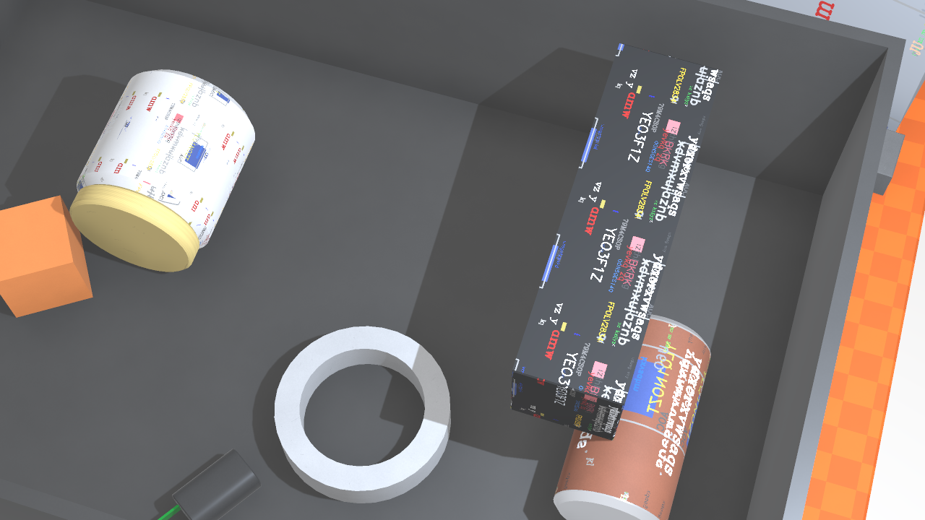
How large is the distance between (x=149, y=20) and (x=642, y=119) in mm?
407

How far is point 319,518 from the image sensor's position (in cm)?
83.5

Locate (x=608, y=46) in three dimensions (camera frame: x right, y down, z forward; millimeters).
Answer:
(91, -133, 867)

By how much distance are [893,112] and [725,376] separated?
22.2 cm

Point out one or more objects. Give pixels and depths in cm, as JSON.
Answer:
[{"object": "box", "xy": [613, 242], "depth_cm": 75.5}, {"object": "jar", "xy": [162, 170], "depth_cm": 84.8}]

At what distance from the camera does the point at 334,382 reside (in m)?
0.875

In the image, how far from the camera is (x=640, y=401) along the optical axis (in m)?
0.797

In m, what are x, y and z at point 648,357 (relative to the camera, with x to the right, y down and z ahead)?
(0.108, 0.057, 0.810)

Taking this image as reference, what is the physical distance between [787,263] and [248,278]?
352 millimetres

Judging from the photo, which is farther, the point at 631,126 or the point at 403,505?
the point at 403,505

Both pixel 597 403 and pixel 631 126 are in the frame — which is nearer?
pixel 597 403

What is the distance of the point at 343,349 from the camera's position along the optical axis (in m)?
0.859

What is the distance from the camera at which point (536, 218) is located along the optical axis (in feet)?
3.045

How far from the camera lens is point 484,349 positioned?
885 millimetres

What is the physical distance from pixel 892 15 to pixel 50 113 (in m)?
0.566

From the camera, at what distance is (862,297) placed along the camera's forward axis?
90.3cm

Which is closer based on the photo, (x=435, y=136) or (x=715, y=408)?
(x=715, y=408)

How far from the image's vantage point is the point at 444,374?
877 millimetres
